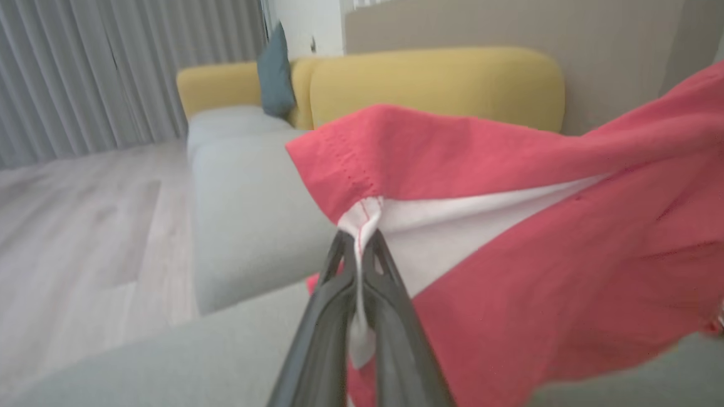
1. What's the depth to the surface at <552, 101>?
~71.2 cm
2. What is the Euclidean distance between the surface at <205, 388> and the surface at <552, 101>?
~84.9 cm
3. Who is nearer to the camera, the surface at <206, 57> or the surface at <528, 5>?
The surface at <528, 5>
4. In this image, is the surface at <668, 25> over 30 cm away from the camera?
Yes
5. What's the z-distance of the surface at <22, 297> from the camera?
~102.0 cm
